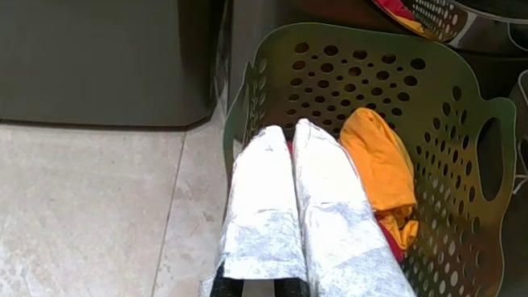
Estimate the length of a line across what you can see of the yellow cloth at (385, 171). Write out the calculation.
True span ≈ 19.4 cm
Opposite edges: (356, 110), (416, 234)
Span in the image = √((416 - 356)² + (234 - 110)²) = 138 px
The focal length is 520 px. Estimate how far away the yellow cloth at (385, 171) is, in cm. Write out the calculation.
Depth = focal length × true span / span in the image = 520 × 19.4 / 138 = 73.1 cm
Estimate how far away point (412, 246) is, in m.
0.716
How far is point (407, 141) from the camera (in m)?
0.769
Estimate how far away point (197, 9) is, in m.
0.730
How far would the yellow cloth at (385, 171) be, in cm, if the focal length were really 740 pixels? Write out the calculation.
Depth = focal length × true span / span in the image = 740 × 19.4 / 138 = 104.0 cm
